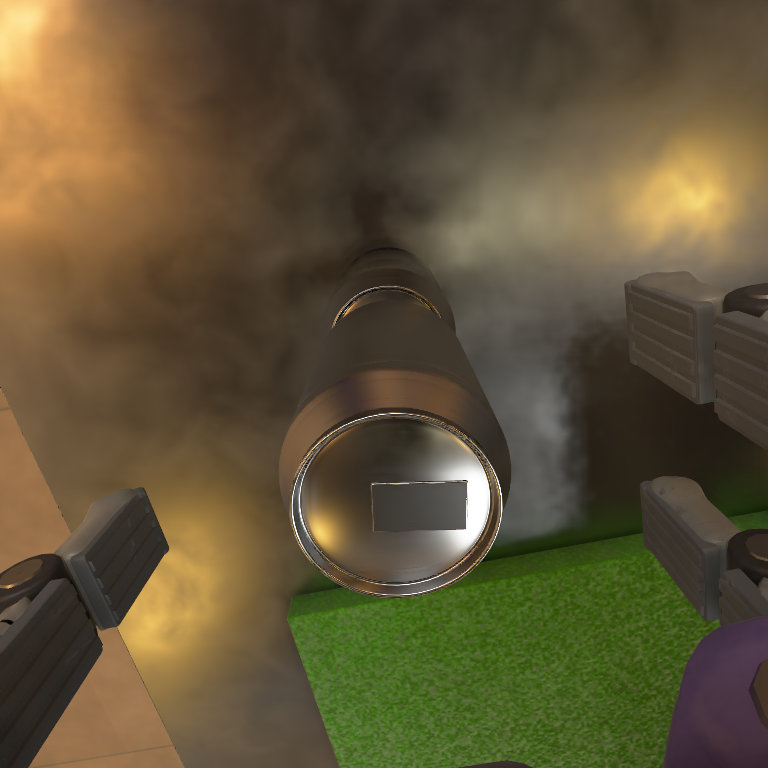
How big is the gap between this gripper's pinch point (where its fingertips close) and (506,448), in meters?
0.03

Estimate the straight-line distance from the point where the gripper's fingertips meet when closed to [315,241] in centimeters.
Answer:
23.6

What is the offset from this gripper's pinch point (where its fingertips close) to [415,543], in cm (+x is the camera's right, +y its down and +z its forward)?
(0.7, 1.8, -0.3)

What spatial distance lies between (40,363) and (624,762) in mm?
559

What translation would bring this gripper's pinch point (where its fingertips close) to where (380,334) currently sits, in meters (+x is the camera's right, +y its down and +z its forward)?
(-0.002, -0.039, 0.029)

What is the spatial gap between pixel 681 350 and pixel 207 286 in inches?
12.14

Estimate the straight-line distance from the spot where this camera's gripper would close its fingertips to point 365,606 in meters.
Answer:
0.30

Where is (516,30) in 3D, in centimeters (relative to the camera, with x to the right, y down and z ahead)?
(7.4, -19.8, 30.8)

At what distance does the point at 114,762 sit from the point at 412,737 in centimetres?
187.4

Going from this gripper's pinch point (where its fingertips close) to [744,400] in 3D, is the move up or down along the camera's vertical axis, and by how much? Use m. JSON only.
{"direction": "up", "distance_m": 0.021}

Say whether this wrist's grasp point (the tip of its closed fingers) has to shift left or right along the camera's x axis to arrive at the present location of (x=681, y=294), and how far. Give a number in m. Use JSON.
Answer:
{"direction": "right", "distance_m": 0.057}

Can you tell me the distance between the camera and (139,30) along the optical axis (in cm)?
30.9

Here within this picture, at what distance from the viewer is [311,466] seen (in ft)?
0.44

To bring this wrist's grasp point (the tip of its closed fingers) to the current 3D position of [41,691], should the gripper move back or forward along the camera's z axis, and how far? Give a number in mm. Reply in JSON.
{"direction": "back", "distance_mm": 45}

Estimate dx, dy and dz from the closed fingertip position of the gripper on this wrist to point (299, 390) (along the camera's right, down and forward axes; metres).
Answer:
(-0.060, -0.019, 0.236)

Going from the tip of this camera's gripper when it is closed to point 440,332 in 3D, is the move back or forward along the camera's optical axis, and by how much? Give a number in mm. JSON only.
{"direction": "forward", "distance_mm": 49}

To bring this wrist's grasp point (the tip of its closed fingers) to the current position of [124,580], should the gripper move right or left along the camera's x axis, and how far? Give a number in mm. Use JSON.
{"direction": "left", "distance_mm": 62}

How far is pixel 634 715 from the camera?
17.64 inches

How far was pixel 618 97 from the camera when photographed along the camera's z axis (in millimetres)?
319

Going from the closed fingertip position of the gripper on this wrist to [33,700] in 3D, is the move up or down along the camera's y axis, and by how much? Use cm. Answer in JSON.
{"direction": "down", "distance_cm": 3.3}
